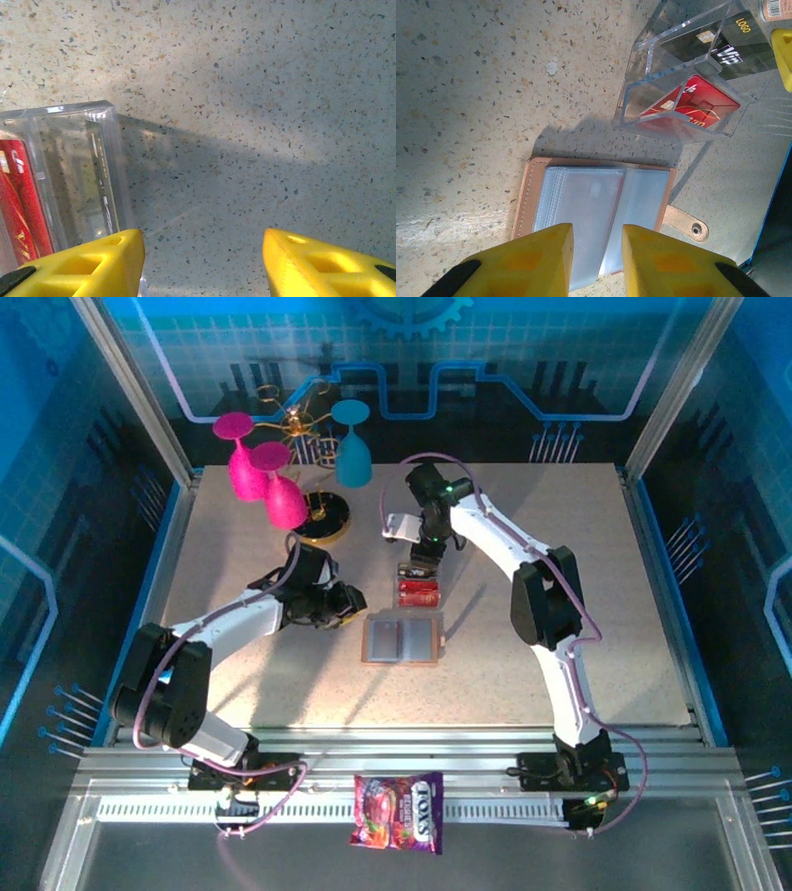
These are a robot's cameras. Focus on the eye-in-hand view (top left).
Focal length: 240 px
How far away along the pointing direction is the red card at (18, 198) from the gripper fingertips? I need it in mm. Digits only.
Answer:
22
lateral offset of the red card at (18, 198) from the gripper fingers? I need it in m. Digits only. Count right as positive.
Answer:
-0.085
